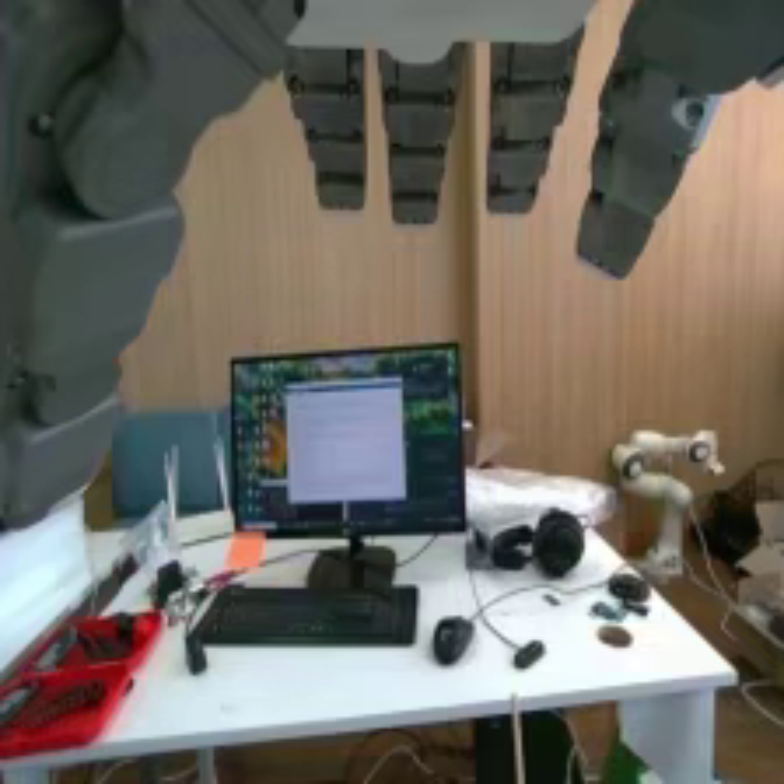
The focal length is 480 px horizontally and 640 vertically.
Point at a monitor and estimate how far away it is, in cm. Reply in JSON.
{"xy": [369, 442], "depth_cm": 111.4}
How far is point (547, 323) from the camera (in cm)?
270.3
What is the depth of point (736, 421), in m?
2.923
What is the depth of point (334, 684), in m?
0.813
